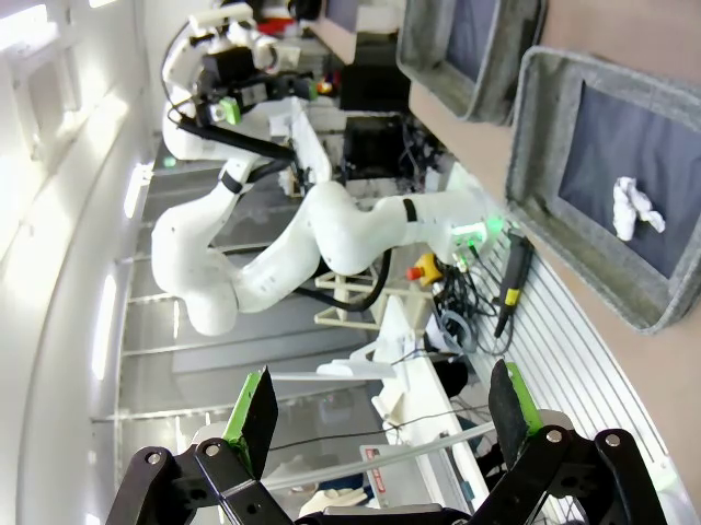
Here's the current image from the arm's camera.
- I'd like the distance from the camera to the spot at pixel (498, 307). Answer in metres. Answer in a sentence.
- That's 0.861 m.
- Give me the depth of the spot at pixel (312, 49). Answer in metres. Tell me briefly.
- Roughly 1.998 m from the viewpoint.
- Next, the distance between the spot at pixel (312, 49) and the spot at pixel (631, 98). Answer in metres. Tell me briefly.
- Around 2.048 m, point to point.
